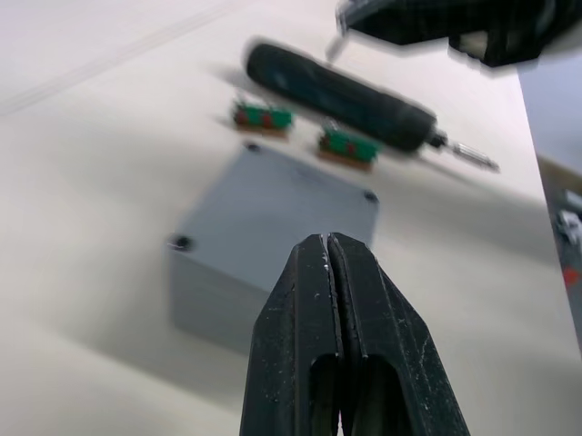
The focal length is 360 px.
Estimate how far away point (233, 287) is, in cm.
13.0
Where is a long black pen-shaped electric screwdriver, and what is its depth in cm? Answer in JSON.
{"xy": [341, 95], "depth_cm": 29.9}
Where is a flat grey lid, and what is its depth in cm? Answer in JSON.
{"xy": [272, 213], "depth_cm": 15.2}
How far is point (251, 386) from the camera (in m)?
0.054
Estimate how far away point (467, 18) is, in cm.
16.3
